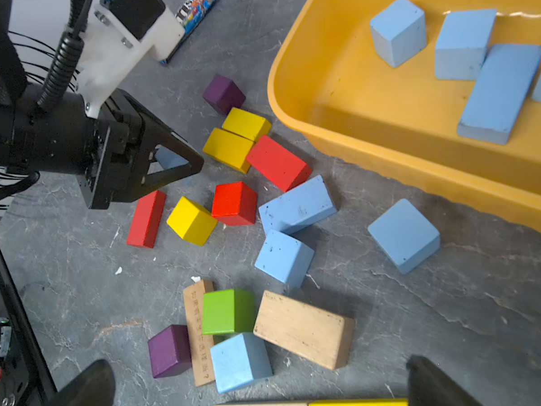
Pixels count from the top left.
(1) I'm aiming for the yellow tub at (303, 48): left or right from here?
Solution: I'd say right.
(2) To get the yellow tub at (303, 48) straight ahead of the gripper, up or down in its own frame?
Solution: Go up.
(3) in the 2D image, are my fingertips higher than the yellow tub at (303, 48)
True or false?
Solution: False.
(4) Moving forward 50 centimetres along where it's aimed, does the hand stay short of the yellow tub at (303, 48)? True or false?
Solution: false
